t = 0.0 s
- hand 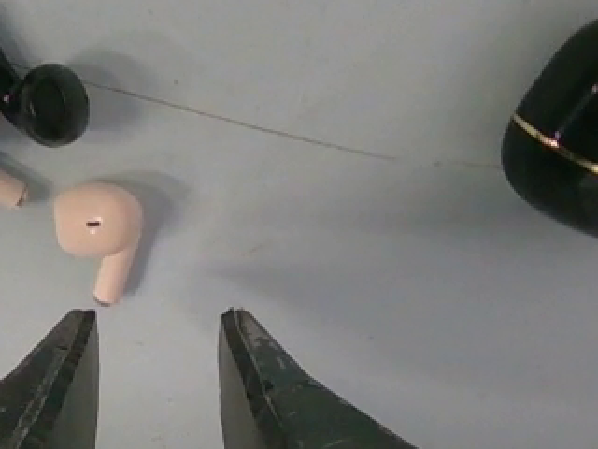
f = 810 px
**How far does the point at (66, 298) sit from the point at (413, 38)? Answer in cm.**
9.2

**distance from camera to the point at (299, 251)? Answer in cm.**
18.6

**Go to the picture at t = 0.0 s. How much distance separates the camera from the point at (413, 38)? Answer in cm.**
16.6

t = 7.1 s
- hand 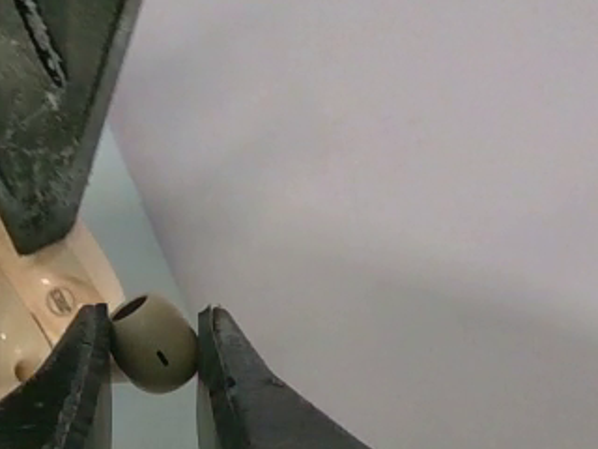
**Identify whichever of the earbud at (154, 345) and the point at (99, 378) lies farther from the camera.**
earbud at (154, 345)

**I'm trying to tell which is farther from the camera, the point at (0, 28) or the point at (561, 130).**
point at (561, 130)

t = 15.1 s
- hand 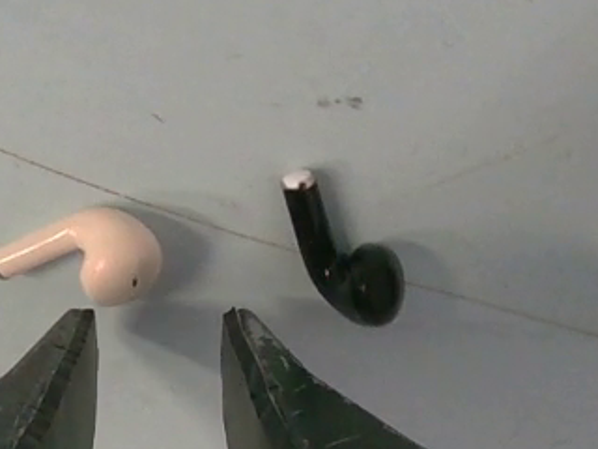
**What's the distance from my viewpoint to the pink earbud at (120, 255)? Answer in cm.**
14.1

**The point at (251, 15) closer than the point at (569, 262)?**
Yes.

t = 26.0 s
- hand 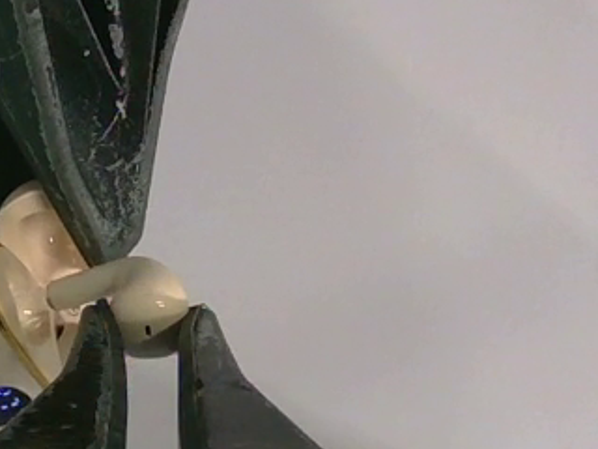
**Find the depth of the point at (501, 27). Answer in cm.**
65.7

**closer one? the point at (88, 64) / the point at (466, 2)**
point at (88, 64)

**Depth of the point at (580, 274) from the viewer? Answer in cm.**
65.7

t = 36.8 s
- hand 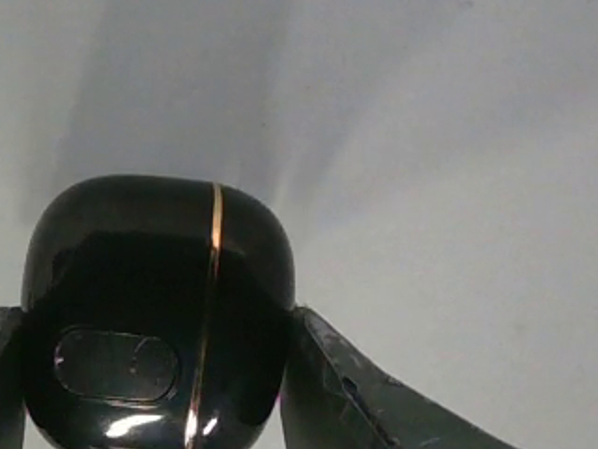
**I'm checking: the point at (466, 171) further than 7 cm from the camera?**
Yes.

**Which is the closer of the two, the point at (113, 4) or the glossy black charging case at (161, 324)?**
glossy black charging case at (161, 324)

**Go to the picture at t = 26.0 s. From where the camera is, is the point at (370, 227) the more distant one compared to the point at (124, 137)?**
Yes.

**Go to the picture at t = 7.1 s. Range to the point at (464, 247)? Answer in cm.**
65.6

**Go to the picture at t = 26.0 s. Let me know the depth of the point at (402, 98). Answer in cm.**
65.2

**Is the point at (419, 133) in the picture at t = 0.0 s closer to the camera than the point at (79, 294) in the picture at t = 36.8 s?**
No.

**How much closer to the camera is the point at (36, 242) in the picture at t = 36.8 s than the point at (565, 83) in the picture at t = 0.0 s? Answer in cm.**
4.4

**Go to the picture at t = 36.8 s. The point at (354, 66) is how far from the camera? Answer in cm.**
15.8

